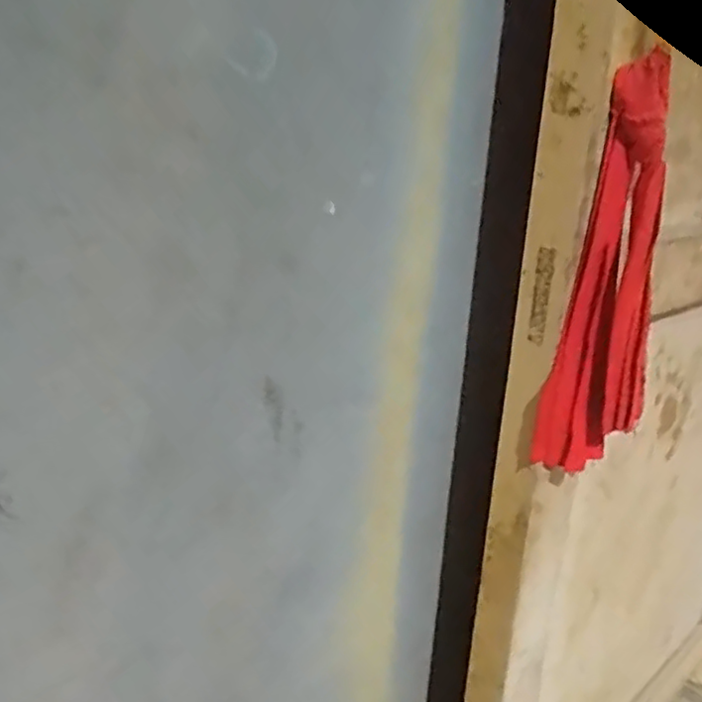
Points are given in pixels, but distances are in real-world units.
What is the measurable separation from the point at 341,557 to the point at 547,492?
190 millimetres

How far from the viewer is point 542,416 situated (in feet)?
1.823

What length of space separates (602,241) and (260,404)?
11.40 inches

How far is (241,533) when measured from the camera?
1.551 ft

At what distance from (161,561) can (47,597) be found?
0.241 ft

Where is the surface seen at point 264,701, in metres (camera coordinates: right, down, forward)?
(-0.067, 0.270, 0.513)

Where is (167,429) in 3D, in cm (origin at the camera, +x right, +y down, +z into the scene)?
(-11.0, 4.7, 39.9)

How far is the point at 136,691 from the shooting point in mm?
429

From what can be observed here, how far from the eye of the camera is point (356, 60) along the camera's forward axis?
44.3 cm

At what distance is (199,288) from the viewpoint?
1.263 feet

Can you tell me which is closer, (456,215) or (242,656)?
(242,656)

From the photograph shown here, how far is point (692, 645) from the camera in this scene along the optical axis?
113.0 centimetres

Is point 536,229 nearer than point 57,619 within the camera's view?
No

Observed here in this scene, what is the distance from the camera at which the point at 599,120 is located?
49.2 centimetres

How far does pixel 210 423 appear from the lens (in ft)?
1.399

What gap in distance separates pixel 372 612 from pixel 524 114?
46.2cm

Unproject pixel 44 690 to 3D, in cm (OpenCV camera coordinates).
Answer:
(-17.4, 19.3, 37.8)

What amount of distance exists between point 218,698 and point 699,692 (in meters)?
1.015

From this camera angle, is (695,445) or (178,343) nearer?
(178,343)

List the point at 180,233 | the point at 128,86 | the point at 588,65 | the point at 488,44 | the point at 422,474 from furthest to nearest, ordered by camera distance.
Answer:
the point at 422,474 > the point at 488,44 > the point at 588,65 > the point at 180,233 > the point at 128,86

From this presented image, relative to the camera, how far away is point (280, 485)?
49.1 centimetres

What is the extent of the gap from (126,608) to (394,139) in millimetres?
364

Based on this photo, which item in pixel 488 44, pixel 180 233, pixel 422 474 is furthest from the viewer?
pixel 422 474
